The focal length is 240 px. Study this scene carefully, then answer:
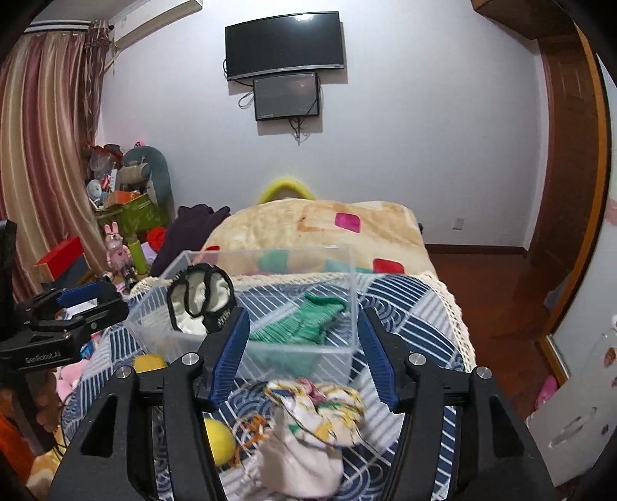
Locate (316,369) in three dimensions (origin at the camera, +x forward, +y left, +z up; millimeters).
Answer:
(194, -13, -100)

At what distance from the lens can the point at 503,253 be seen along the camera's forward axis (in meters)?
1.53

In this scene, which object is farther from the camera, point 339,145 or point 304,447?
point 339,145

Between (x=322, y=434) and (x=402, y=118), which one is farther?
(x=402, y=118)

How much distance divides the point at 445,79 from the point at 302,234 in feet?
4.78

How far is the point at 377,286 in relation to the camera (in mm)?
306

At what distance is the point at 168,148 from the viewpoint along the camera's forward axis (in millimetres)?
1449

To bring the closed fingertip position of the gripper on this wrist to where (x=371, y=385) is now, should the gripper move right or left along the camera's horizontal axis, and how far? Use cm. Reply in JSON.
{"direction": "right", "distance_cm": 6.7}

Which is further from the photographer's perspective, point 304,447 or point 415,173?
point 415,173

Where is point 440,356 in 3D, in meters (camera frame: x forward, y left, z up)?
(0.202, -0.144, -0.105)

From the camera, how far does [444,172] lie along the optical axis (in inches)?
52.61

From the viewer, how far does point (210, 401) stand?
61mm

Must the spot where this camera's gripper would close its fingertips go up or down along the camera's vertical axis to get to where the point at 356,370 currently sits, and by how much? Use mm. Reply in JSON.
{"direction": "down", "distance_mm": 81}

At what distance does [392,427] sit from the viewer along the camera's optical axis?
0.522 ft

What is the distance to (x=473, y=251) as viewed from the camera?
5.155ft

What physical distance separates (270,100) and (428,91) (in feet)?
3.27

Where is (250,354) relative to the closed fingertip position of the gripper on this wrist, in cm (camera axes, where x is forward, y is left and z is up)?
(6.5, 4.7, -5.0)

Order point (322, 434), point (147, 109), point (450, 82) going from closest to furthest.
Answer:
point (322, 434) < point (450, 82) < point (147, 109)

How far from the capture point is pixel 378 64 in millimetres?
1049

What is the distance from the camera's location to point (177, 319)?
0.931 feet

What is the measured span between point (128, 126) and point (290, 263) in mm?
2034

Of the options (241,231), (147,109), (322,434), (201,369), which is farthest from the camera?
(147,109)

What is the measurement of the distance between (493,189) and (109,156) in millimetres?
2979

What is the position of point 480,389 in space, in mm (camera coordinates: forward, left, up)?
(52, -58, -44)

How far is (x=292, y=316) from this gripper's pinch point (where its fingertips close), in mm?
141

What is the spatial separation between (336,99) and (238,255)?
132.7cm

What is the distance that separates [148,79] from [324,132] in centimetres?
144.8
